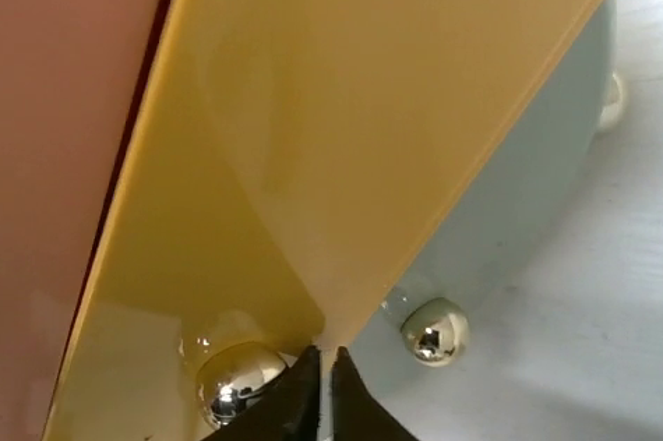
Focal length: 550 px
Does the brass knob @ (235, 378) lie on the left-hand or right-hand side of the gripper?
Left.
